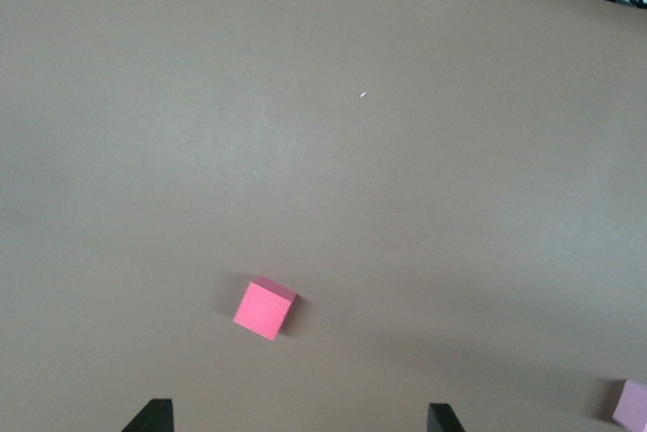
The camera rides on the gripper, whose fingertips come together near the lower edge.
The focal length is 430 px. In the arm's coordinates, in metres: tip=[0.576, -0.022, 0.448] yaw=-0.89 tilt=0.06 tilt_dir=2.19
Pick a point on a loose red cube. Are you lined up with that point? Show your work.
Loose red cube: at (263, 307)
Spot straight below the gripper: (339, 278)
Offset right in the picture ≈ -0.098 m
Offset up in the picture ≈ -0.029 m
Picture right, in the arm's axes = (cos(yaw), sin(yaw)) = (cos(-0.89), sin(-0.89)) = (0.629, -0.777)
Picture up, in the arm's axes = (-sin(yaw), cos(yaw)) = (0.777, 0.629)
Move = offset right · picture right + offset up · picture up = -0.098 · (0.629, -0.777) + (-0.029) · (0.777, 0.629) = (-0.084, 0.058) m
Target = tip + move = (0.576, -0.022) + (-0.084, 0.058) = (0.492, 0.036) m
Distance to move = √((-0.084)² + 0.058²) = 0.102 m
Lined up (within 0.02 m)? 0.102 ≥ 0.02, so no
